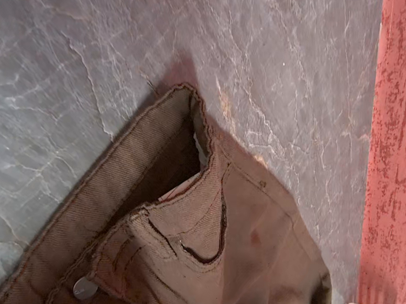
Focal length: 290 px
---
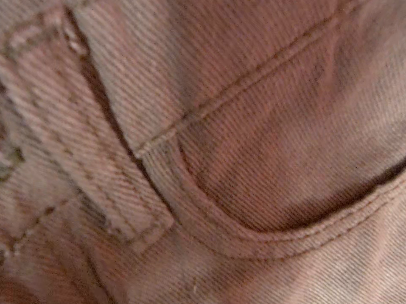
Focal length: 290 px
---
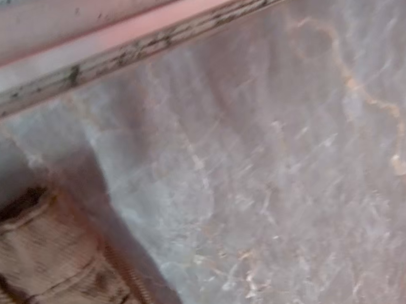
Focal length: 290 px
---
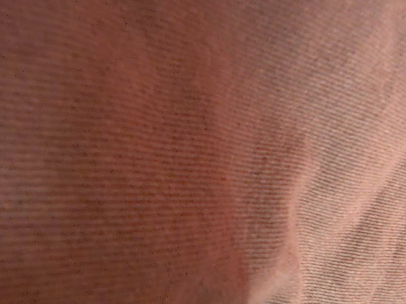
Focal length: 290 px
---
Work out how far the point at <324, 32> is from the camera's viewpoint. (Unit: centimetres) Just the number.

8

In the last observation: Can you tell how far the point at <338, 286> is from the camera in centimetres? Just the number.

12

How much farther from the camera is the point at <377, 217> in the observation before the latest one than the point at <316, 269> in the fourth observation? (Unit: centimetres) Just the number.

15

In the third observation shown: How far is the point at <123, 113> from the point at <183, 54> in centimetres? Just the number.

4

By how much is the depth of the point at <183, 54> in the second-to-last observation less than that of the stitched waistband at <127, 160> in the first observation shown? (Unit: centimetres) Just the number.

6

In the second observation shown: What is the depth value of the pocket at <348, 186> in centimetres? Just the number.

11

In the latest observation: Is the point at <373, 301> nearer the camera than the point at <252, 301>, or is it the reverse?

point at <252, 301>

